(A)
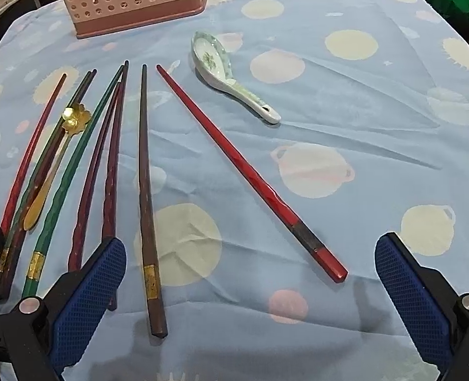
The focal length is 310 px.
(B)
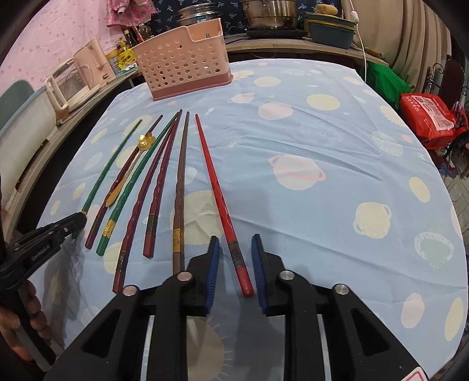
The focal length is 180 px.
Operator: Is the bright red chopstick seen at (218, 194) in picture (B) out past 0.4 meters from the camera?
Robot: No
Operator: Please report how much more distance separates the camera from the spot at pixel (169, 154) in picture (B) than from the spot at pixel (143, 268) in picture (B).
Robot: Roughly 0.075 meters
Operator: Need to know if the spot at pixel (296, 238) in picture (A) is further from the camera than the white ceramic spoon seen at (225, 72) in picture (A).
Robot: No
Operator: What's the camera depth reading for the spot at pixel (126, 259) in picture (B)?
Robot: Roughly 0.131 meters
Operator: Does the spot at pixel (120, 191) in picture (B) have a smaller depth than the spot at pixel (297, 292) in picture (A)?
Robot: No
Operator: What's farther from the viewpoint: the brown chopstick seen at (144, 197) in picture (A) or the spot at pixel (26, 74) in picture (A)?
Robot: The spot at pixel (26, 74) in picture (A)
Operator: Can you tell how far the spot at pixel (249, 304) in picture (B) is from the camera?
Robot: Roughly 0.103 meters
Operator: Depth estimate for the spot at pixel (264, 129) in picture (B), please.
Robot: Roughly 0.197 meters
